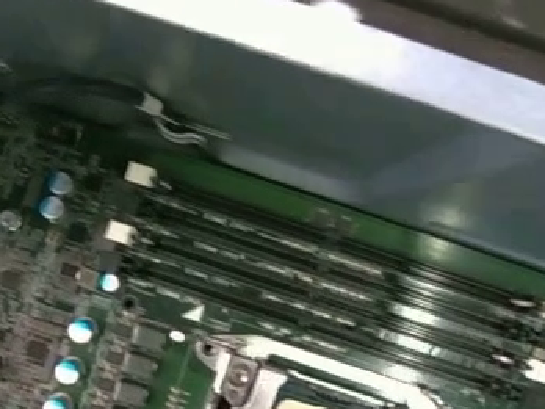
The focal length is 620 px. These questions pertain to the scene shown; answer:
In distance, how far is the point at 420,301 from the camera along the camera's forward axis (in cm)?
23.0

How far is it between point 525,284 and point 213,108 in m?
0.136

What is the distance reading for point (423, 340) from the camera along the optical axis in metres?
0.229

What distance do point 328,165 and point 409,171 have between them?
0.117 ft

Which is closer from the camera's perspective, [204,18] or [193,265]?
[204,18]

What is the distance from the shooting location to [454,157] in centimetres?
14.1

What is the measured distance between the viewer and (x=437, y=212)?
0.652 feet

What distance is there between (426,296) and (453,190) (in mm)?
72

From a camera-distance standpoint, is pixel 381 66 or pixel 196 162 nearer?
pixel 381 66

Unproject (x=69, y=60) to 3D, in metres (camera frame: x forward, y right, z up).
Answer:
(0.155, -0.051, 0.036)

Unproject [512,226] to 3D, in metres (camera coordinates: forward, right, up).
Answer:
(0.192, 0.069, -0.007)

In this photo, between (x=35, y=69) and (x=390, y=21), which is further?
(x=35, y=69)

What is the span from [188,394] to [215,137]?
91 mm

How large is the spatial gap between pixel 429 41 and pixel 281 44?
1.8 centimetres

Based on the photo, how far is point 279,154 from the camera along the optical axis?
20.6 cm

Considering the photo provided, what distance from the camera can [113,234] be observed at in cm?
20.1

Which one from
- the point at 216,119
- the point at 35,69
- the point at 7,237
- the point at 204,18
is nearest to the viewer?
the point at 204,18

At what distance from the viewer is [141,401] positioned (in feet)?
0.688

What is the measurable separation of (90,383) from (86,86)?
0.108 metres

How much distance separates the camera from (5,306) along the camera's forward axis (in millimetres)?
211

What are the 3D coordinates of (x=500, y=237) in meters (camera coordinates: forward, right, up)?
(0.212, 0.073, -0.011)

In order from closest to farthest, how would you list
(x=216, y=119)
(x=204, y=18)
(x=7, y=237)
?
(x=204, y=18) → (x=216, y=119) → (x=7, y=237)

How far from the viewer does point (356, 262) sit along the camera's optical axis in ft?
0.748
